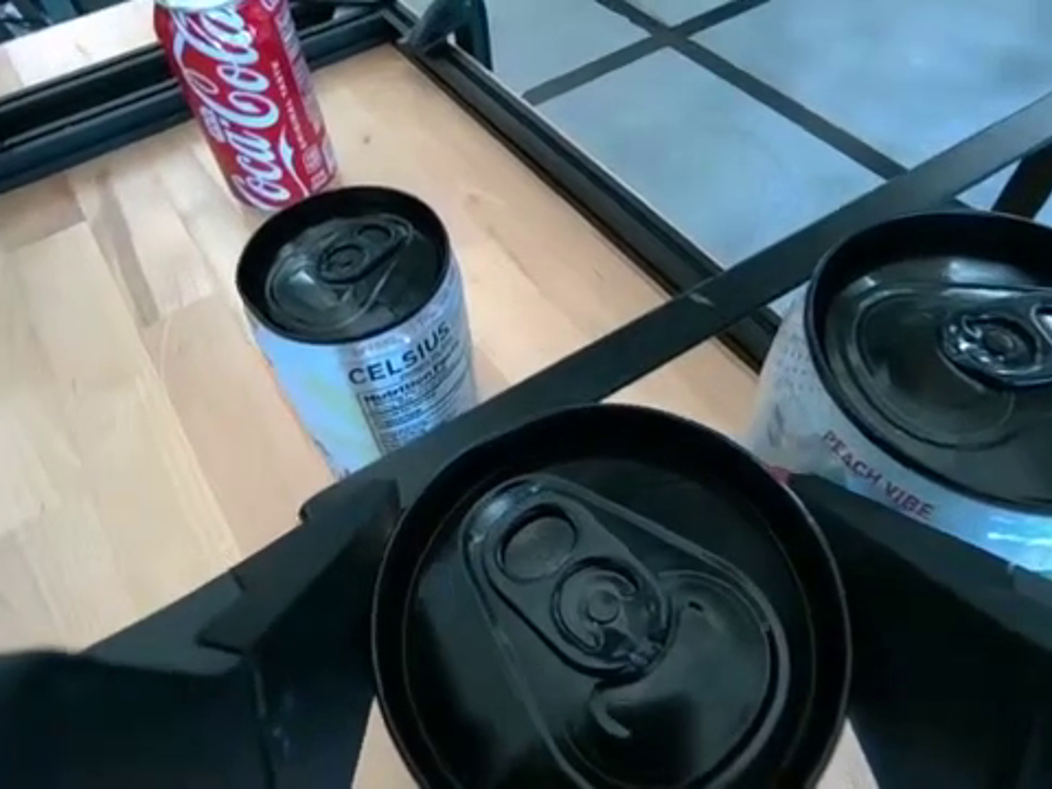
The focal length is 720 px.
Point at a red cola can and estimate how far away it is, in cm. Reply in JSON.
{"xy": [246, 88], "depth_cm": 35.8}
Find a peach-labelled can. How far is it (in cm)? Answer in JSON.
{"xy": [974, 395], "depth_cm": 9.8}
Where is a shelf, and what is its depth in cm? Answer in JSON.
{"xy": [919, 187], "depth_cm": 15.4}
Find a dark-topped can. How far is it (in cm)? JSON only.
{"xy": [603, 603], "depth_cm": 8.4}
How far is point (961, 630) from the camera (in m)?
0.069
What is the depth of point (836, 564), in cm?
8.7
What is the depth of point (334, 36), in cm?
51.5
